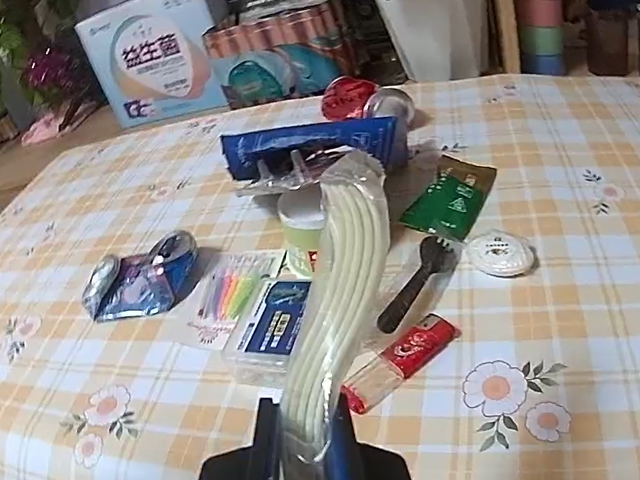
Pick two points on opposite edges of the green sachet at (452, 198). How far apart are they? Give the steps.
True size ≈ 5.0 cm
Endpoints: (427, 186), (480, 212)
Apparent size = √((480 − 427)² + (212 − 186)²) = 59 px
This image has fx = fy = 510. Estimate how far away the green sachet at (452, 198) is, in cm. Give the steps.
Depth = focal length × true size / apparent size = 510 × 5.0 / 59 = 43.2 cm
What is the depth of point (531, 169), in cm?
42.9
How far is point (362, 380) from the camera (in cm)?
30.8
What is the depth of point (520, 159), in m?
0.446
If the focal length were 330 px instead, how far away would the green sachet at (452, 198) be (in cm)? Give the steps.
Depth = focal length × true size / apparent size = 330 × 5.0 / 59 = 28.0 cm
